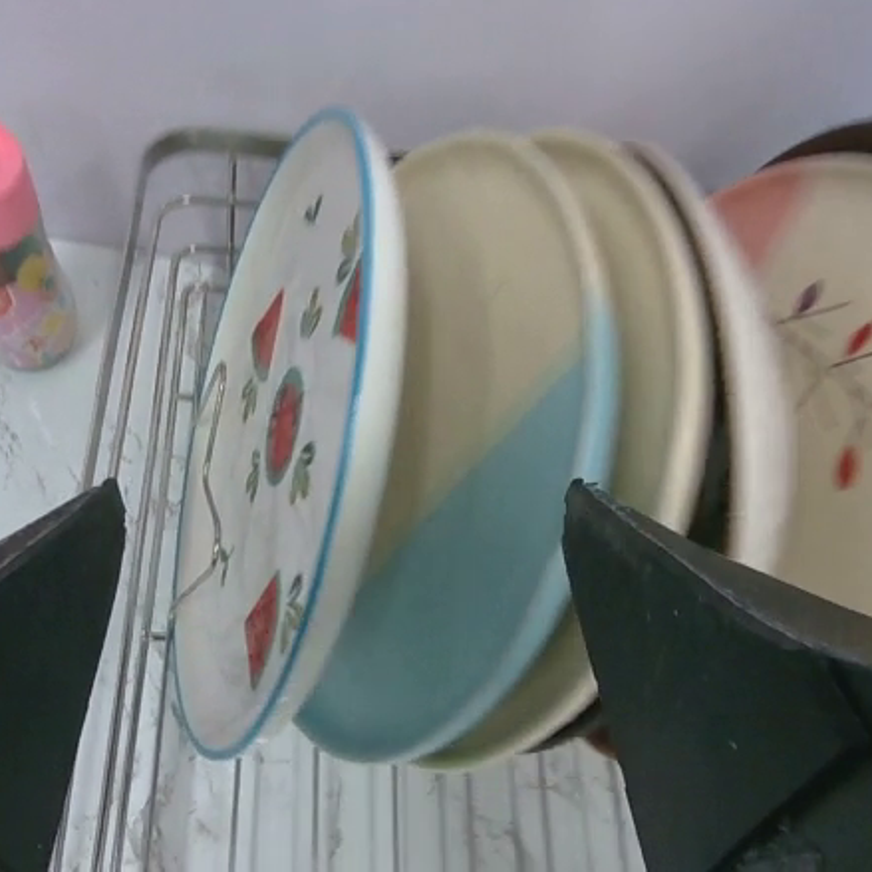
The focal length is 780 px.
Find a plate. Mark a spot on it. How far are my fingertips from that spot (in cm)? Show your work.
Where the fingertips would meet: pixel (342, 506), depth: about 14.9 cm
Plate: pixel (507, 416), depth: about 21.1 cm
Forward = object depth - fingertip depth = 21.1 - 14.9 = 6.2 cm
Right of the fingertips: about 4.4 cm
Down from the fingertips: about -1.6 cm
Straight-line distance = sqrt(forward^2 + right^2 + down^2) = sqrt(6.2^2 + 4.4^2 + (-1.6)^2) = 7.8 cm
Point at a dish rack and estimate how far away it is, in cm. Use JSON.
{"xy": [149, 807], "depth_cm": 29.9}
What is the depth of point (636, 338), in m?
0.194
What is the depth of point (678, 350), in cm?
18.2
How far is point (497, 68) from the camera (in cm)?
30.3
